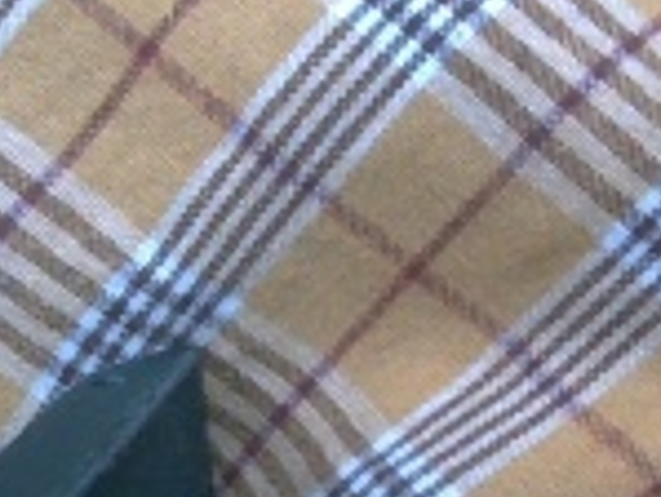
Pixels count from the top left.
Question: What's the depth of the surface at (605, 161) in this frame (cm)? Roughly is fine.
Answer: 9cm

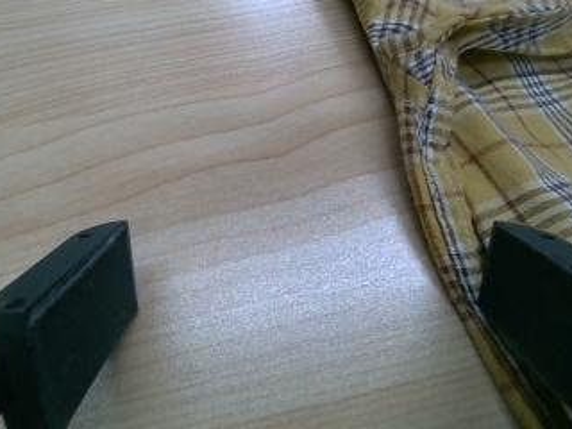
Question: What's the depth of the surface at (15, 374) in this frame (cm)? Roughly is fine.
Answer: 6cm

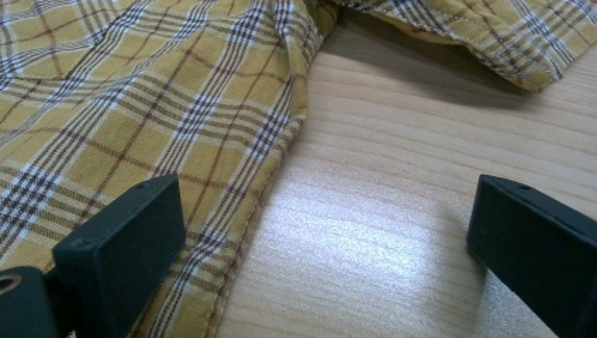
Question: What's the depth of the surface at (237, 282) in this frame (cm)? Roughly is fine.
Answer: 10cm

